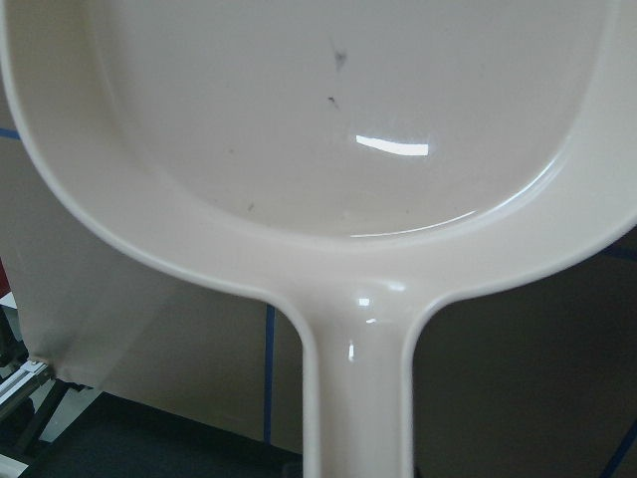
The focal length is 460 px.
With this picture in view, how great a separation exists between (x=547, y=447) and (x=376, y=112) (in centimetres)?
48.2

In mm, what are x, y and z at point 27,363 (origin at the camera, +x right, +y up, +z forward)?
(-452, -189, 714)

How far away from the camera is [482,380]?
1.611ft

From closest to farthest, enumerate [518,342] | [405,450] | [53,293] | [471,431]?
1. [405,450]
2. [518,342]
3. [471,431]
4. [53,293]

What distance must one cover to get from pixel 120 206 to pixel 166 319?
0.467 m

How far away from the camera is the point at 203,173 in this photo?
179 mm

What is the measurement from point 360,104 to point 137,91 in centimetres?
8.7

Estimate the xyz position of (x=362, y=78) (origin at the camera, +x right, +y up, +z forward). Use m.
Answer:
(0.016, 0.061, 0.171)

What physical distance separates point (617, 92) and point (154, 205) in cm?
16.5

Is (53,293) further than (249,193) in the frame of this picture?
Yes

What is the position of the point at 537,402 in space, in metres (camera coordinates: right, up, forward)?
(0.227, -0.167, 0.480)

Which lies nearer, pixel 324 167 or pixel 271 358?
pixel 324 167

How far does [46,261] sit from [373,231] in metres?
0.577

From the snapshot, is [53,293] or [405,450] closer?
[405,450]

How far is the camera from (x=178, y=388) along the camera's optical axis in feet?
2.125

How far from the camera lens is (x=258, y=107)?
0.577ft

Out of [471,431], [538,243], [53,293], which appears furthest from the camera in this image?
[53,293]

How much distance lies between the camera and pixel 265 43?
0.173 m

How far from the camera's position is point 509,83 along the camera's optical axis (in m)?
0.169

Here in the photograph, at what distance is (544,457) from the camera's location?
20.01 inches

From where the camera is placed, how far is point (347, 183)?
0.576 feet

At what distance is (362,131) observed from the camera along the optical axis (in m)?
0.175

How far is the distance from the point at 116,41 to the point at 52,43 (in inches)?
0.91
